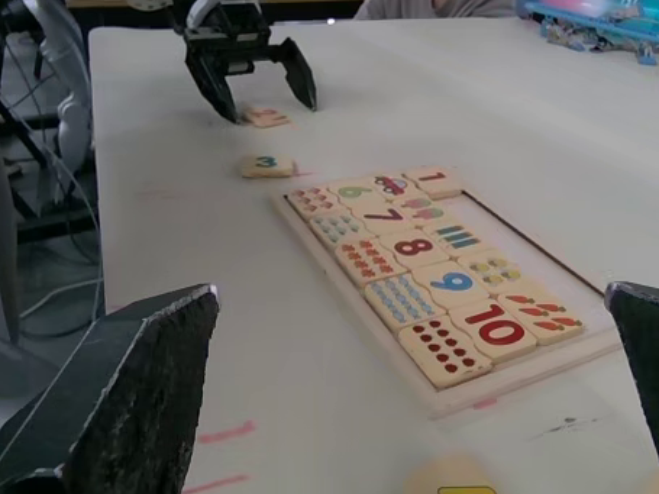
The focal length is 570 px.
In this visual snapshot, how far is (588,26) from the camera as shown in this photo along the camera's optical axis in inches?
31.43

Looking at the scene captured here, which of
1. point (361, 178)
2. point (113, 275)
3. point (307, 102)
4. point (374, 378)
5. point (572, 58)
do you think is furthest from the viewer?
point (572, 58)

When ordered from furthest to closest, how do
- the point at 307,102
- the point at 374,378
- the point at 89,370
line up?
1. the point at 307,102
2. the point at 374,378
3. the point at 89,370

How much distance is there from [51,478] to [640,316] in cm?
8.7

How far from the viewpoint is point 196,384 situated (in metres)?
0.09

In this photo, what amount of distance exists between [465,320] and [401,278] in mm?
45

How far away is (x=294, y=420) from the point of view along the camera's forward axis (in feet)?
0.73

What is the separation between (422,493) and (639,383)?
0.405 feet

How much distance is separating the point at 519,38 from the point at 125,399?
2.942 feet

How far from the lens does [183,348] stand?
0.09m

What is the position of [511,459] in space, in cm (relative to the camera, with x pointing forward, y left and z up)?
(20.6, -6.9, -8.1)

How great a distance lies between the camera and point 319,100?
556 millimetres

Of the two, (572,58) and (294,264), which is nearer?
(294,264)

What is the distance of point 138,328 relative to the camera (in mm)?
73

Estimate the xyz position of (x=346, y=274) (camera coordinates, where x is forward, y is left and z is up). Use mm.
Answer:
(309, -9, -15)

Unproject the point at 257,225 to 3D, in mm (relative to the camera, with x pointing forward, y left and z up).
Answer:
(356, 47, 14)

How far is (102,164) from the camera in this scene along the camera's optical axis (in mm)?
431

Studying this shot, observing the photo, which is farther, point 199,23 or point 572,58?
point 572,58

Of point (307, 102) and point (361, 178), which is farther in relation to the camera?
point (307, 102)

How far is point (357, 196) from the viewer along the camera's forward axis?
0.38m

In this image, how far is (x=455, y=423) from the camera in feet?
0.73

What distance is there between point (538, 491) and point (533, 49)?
72.5 cm
